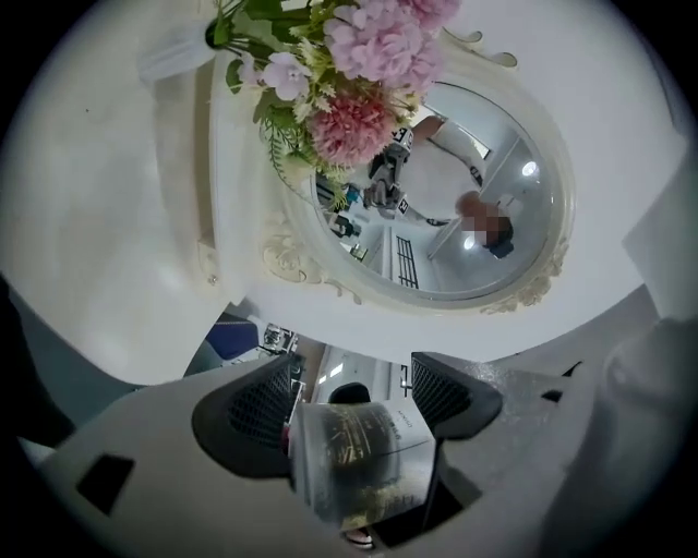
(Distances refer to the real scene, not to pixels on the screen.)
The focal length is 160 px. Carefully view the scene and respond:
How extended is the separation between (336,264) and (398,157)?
42.2 cm

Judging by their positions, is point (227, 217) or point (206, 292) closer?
point (227, 217)

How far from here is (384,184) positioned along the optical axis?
536 mm

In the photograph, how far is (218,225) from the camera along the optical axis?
22.6 cm

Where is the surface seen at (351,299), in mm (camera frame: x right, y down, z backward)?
(2, 61, -457)

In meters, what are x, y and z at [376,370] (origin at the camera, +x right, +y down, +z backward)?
(0.442, 1.583, -2.581)

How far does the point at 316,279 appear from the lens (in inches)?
16.68

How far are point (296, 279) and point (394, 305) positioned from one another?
10.85 inches

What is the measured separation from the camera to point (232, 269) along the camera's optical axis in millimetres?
317

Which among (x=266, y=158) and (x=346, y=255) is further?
(x=346, y=255)

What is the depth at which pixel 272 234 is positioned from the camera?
0.355 m

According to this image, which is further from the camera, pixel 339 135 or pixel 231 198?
pixel 231 198

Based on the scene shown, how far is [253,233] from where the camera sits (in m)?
0.335

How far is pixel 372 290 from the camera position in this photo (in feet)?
1.342

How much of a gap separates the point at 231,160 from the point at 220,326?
656mm

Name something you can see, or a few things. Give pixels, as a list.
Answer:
- bottle (359, 459)

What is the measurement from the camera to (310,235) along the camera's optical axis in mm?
337
